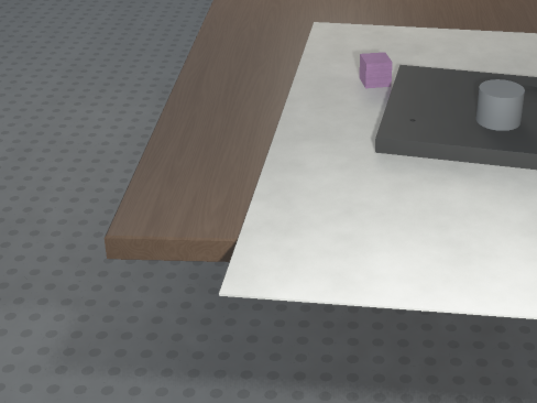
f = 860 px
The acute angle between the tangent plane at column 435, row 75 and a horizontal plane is 0 degrees.
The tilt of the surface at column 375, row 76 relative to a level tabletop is 90 degrees.
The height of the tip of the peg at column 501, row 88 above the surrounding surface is 4.1 centimeters.
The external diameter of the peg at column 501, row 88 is 5.1 centimeters.
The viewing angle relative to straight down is 58 degrees.
